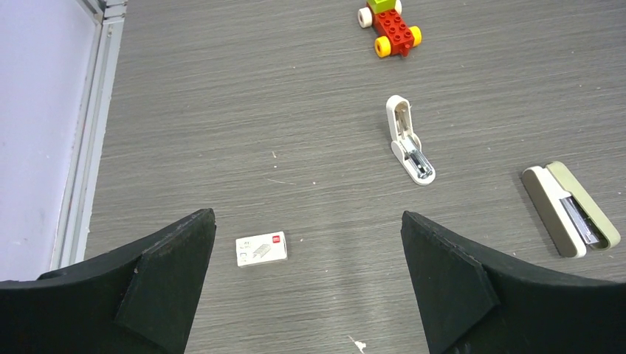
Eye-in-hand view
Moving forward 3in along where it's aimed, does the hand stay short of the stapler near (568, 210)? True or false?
True
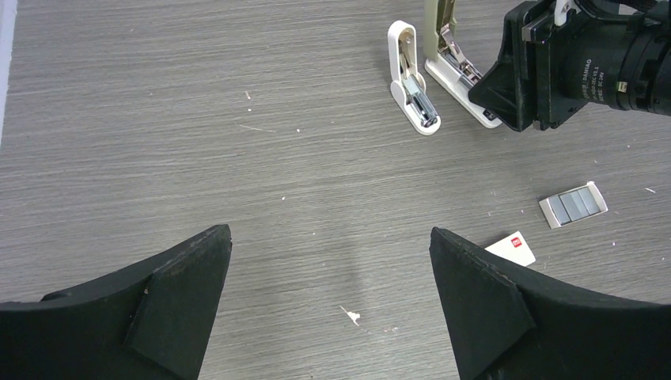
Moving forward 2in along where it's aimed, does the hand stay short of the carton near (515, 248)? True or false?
True
